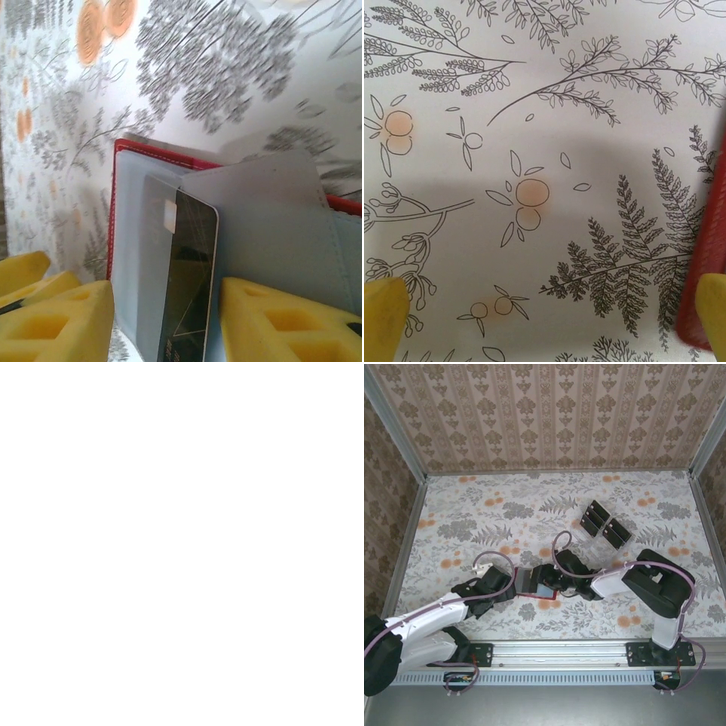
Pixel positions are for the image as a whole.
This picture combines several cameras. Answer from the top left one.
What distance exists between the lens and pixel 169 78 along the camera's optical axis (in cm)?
12.6

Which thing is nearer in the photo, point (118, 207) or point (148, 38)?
point (148, 38)

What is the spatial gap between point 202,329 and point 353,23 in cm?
9.6

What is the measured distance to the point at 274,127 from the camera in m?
0.090

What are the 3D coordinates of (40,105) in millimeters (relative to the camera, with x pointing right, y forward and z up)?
(-136, 276, 72)

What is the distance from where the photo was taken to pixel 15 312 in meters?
0.068

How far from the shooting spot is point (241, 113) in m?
0.099

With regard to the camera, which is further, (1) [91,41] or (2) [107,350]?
(1) [91,41]

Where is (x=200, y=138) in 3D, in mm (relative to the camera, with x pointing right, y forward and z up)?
(7, 115, 16)

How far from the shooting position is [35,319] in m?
0.068

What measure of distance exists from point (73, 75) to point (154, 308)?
6.59 inches

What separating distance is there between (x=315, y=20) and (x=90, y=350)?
9.9cm

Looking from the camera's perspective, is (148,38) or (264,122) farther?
(148,38)

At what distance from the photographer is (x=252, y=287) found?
83mm

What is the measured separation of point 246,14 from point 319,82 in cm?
3.5

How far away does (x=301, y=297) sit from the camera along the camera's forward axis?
8.2 centimetres

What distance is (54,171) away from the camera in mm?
255

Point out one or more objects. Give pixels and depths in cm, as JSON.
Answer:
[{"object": "dark credit card", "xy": [190, 279], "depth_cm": 10.3}]
